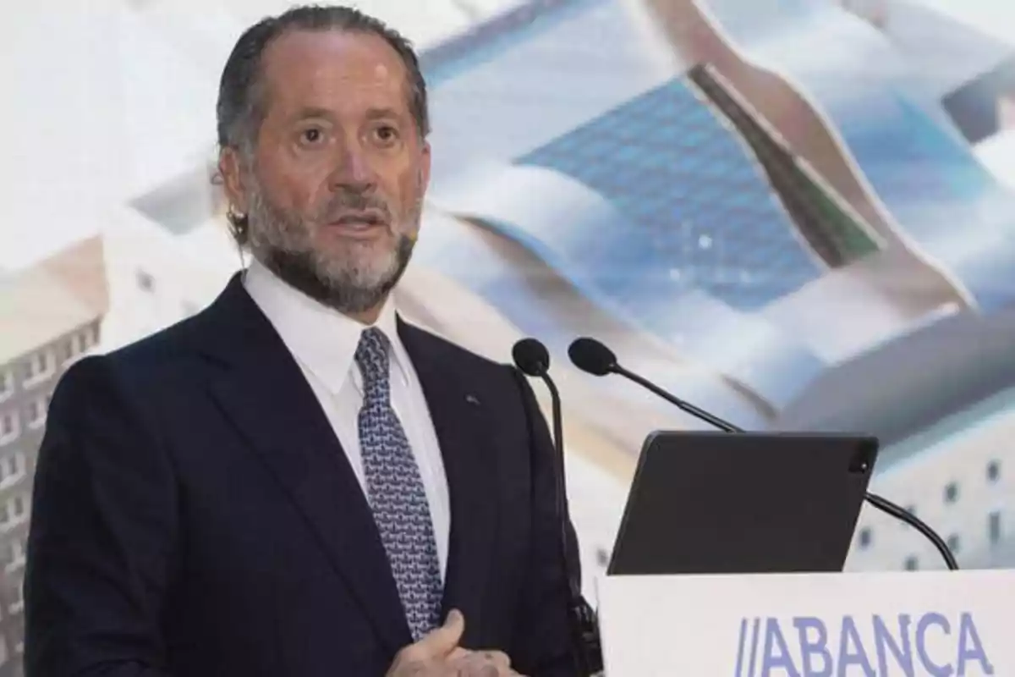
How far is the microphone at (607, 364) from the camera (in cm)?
570.7
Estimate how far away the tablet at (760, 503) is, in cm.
549.8
